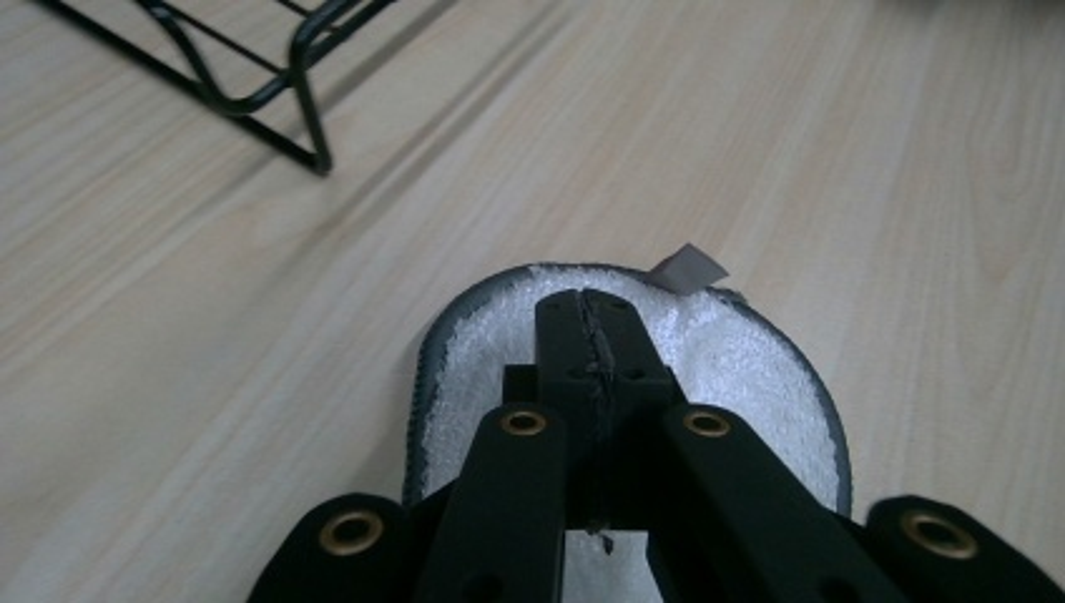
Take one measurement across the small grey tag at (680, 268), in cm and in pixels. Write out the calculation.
True span ≈ 1.0 cm
Endpoints: (671, 256), (695, 289)
Span in the image = √((695 − 671)² + (289 − 256)²) = 41 px
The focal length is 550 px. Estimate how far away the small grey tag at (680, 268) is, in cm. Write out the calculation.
Distance = focal length × true span ÷ span in the image = 550 × 1.0 ÷ 41 = 13.4 cm
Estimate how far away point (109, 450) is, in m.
0.11
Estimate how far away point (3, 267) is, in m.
0.12
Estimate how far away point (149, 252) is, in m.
0.13
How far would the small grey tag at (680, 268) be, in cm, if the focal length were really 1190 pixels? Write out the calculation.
Distance = focal length × true span ÷ span in the image = 1190 × 1.0 ÷ 41 = 29.0 cm
